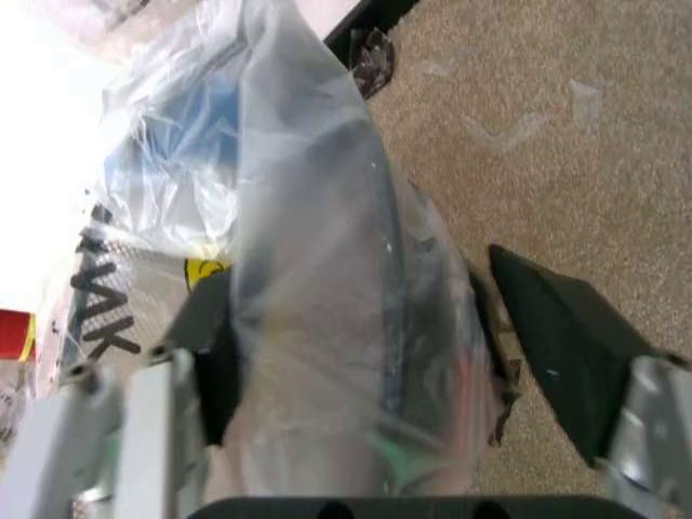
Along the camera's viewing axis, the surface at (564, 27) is 32.9 cm out.
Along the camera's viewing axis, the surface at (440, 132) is 38.6 cm out.
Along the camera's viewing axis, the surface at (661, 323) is 25.9 cm out.
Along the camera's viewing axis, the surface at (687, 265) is 25.7 cm out.
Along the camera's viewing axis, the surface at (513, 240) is 32.8 cm out.
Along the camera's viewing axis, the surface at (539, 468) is 28.2 cm out.
